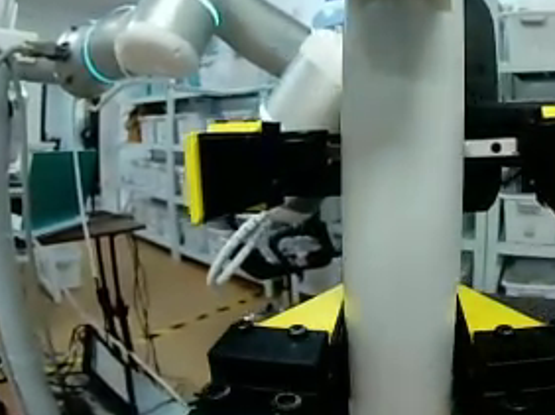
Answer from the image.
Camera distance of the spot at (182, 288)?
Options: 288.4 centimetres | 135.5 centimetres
288.4 centimetres

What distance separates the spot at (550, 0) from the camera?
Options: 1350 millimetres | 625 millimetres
1350 millimetres

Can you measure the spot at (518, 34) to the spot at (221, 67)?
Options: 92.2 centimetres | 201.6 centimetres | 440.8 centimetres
201.6 centimetres

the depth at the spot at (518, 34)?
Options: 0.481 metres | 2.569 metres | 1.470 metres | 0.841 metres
1.470 metres

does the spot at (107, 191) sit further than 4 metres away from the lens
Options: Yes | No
Yes

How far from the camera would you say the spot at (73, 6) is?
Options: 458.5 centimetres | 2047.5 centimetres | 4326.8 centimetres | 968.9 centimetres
458.5 centimetres

